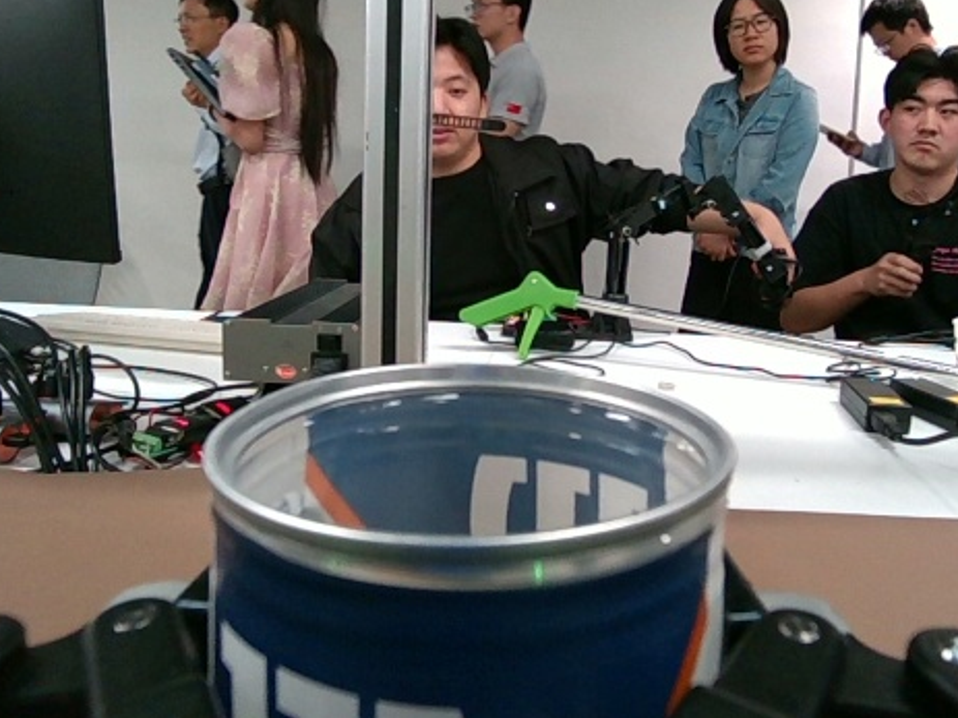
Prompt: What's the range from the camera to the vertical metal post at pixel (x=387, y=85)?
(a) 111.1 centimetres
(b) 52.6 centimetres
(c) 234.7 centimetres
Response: (b) 52.6 centimetres

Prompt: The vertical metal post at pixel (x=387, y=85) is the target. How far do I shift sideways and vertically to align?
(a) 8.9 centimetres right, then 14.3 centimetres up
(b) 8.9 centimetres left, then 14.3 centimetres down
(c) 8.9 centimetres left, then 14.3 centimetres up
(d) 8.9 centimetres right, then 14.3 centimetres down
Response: (c) 8.9 centimetres left, then 14.3 centimetres up

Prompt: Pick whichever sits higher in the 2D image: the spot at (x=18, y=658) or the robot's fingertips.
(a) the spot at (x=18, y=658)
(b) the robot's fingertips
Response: (b) the robot's fingertips

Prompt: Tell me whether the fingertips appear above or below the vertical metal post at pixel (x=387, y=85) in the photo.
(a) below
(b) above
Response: (a) below

